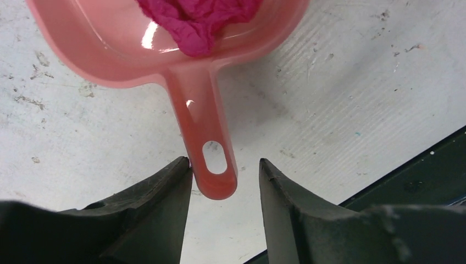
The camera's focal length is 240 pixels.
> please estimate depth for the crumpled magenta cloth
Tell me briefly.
12.2 cm, roughly.
